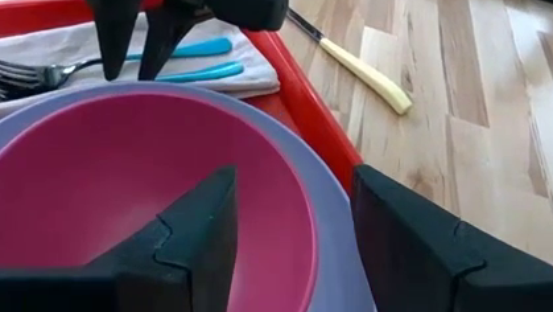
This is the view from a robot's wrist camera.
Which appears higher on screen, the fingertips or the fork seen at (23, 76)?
the fork seen at (23, 76)

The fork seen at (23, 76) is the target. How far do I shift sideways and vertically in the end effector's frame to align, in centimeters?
left 19.0 centimeters, down 2.7 centimeters

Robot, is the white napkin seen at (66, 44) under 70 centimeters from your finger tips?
yes

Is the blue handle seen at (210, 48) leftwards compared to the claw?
yes

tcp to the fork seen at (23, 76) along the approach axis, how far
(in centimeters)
21.4 centimeters

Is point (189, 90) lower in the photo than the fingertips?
no

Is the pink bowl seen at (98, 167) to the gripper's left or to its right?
left

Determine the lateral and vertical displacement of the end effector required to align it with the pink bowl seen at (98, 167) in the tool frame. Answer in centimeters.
left 10.2 centimeters, down 5.5 centimeters

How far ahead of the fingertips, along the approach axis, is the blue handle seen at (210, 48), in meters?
0.286 meters

